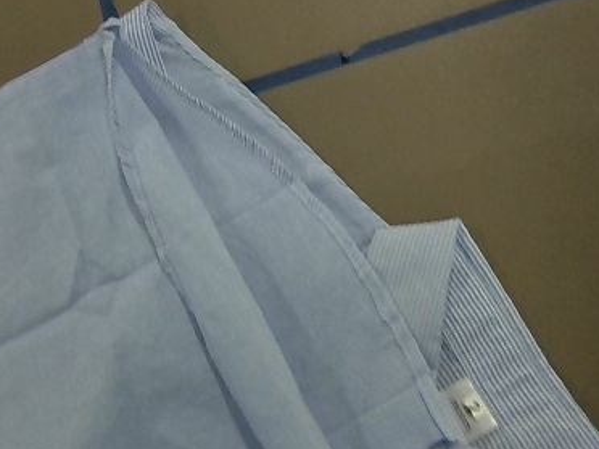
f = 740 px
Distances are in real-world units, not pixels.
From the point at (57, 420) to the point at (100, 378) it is 1.1 inches.
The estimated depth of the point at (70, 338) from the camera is 15.4 inches.
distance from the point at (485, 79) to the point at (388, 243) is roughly 4.2 inches
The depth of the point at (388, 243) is 15.0 inches.
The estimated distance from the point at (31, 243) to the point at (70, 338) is 2.3 inches.
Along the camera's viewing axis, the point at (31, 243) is 16.2 inches out.
